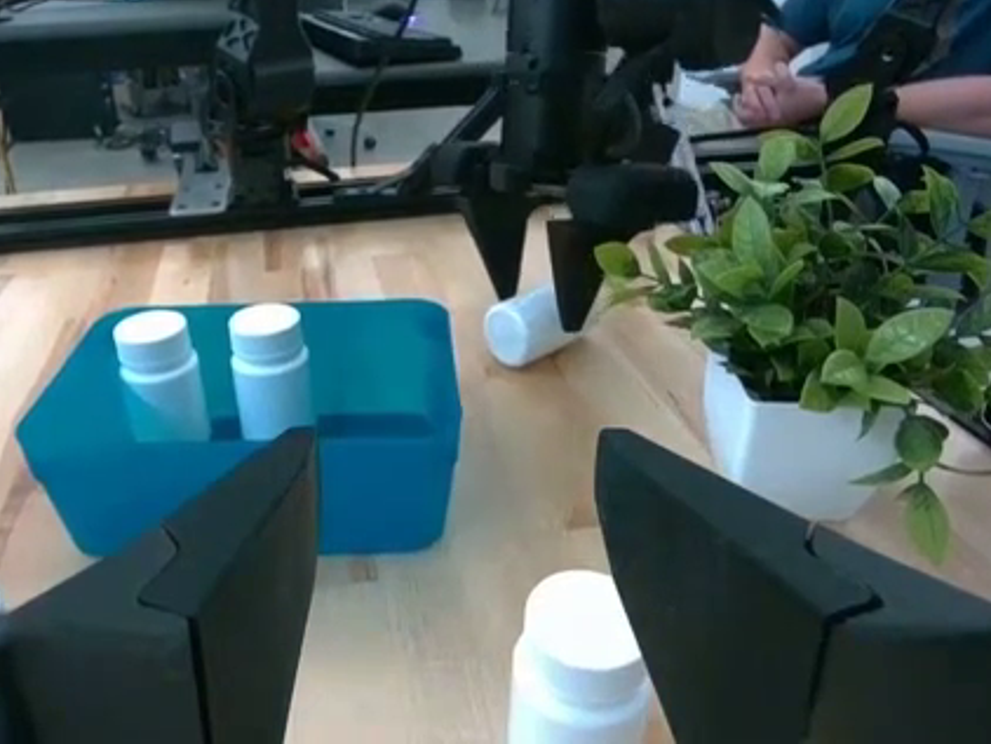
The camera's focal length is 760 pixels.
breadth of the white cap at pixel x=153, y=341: 35 millimeters
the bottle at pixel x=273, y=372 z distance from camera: 376 millimeters
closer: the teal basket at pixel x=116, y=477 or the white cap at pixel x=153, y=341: the teal basket
